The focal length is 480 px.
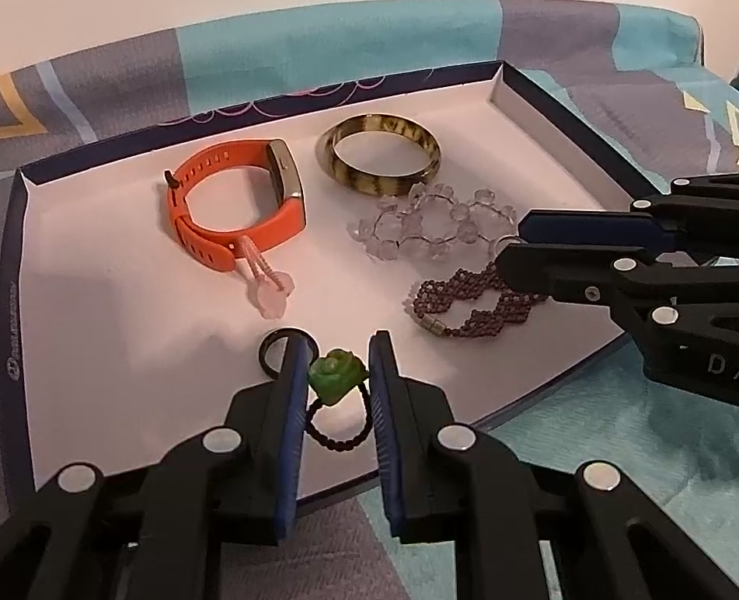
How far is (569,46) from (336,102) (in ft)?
0.905

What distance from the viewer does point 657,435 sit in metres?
0.168

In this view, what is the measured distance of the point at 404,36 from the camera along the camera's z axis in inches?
11.96

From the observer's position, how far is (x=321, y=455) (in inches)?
6.15

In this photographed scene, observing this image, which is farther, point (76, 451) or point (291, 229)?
point (291, 229)

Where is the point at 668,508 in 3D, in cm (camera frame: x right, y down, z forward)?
(11.8, 8.7, 14.9)

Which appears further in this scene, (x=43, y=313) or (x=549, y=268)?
(x=43, y=313)

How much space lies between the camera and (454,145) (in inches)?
10.22

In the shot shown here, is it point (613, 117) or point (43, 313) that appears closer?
point (43, 313)

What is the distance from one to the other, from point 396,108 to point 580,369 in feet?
0.599

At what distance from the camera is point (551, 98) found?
0.833 feet

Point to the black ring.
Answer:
(274, 348)

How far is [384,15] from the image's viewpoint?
0.291m

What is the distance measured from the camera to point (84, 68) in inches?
8.89

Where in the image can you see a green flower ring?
(334,376)

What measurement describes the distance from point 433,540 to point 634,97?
15.09 inches

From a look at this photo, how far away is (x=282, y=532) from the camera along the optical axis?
0.071 m

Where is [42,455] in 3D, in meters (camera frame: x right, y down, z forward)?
(-0.108, 0.058, 0.129)

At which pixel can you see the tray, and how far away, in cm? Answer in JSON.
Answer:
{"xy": [8, 317], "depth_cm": 14.2}

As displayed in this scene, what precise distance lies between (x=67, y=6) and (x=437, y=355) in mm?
284
